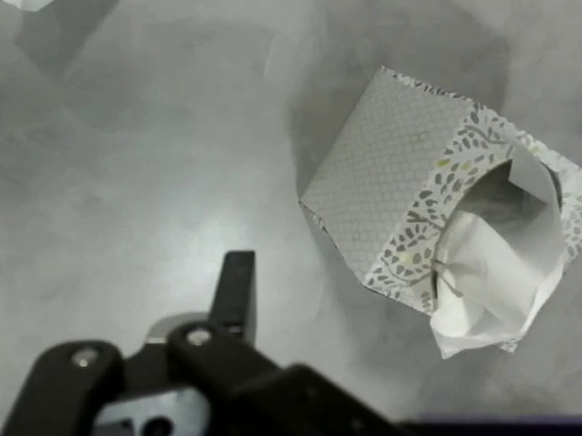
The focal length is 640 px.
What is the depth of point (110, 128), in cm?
39.8
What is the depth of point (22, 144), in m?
0.387
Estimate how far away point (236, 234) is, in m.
0.443
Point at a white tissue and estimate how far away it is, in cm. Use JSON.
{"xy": [499, 251], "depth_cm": 30.3}
